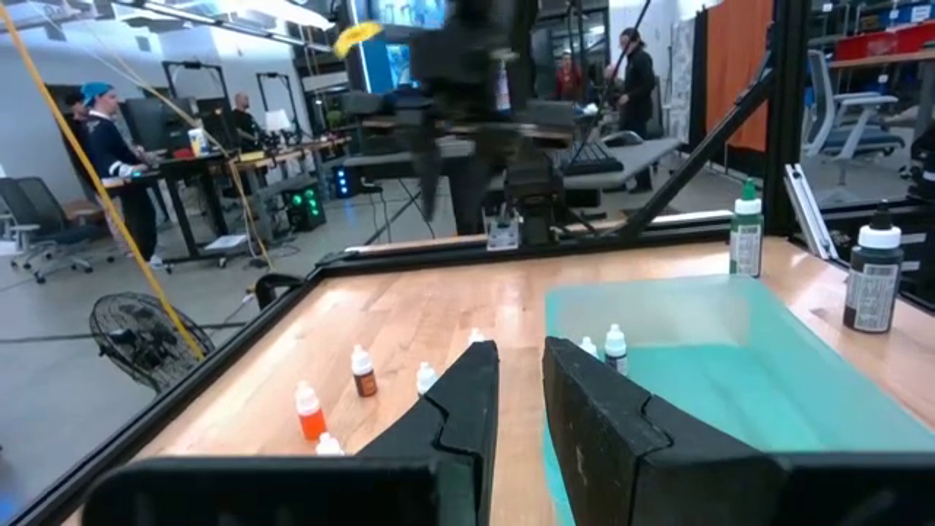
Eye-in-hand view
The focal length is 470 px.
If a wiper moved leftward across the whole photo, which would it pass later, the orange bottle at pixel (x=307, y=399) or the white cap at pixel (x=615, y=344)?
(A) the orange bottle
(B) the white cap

(A)

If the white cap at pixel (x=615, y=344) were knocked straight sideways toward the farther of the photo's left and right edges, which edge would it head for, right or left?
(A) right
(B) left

(B)

